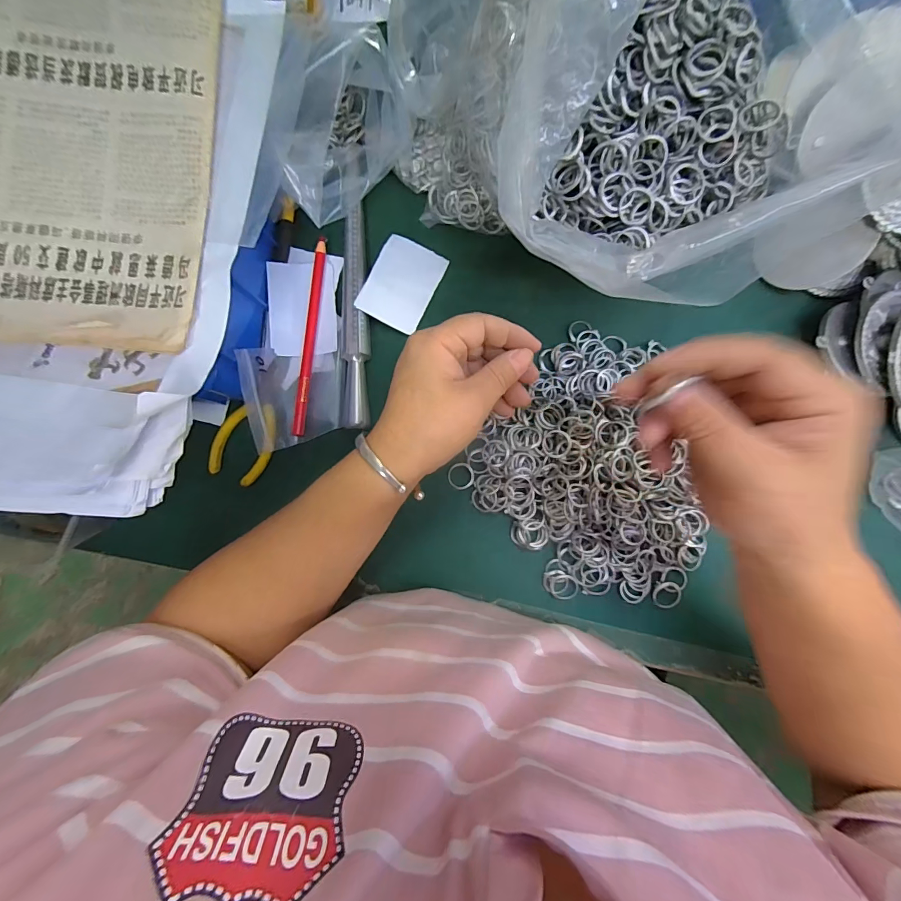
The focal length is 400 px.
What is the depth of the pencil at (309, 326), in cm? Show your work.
Opposite edges: (322, 238), (297, 439)
True size parallel to the image plane ≈ 16.8 cm
Size in the image = √((322 - 297)² + (439 - 238)²) = 203 px
Depth = focal length · true size / size in the image = 400 · 16.8 / 203 = 33.1 cm
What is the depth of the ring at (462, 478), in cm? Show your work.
Opposite edges: (461, 462), (461, 491)
True size parallel to the image plane ≈ 2.4 cm
Size in the image = 491 - 462 = 29 px
Depth = focal length · true size / size in the image = 400 · 2.4 / 29 = 33.1 cm
